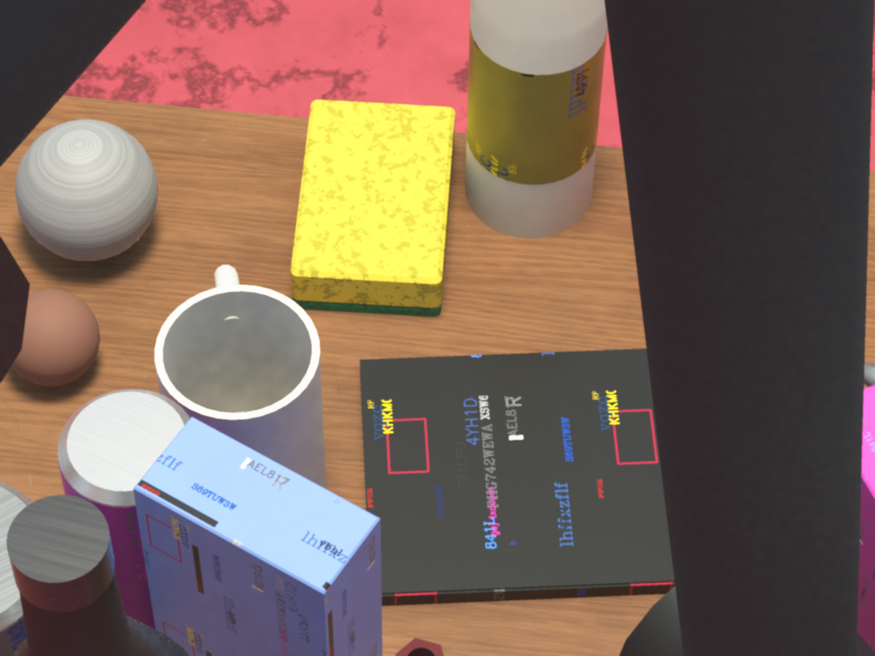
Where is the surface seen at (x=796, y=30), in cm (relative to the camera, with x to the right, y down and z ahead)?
(7.3, -6.1, 52.5)

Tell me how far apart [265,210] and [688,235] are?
0.629 meters

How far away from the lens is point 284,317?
3.441 feet

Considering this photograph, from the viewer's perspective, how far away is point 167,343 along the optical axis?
3.397 ft

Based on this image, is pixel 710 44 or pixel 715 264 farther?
pixel 715 264

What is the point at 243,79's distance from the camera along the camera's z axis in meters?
2.062

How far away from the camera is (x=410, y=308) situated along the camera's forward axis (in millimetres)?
1169

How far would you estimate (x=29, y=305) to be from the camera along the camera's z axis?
1.124 metres

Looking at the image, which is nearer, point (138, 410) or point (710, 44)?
point (710, 44)

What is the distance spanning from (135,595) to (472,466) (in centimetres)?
17.4

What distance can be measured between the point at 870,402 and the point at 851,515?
17.9 centimetres

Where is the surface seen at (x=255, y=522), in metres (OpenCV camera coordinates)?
(-0.064, 0.069, 0.911)

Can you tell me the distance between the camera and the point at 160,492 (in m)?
0.917

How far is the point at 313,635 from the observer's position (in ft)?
3.034

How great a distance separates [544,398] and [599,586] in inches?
3.82

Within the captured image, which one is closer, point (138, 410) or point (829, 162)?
point (829, 162)

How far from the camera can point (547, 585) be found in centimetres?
108.1

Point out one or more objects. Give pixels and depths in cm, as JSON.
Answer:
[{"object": "book", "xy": [515, 477], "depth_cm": 111.2}, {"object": "sponge", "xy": [374, 208], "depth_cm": 117.4}]
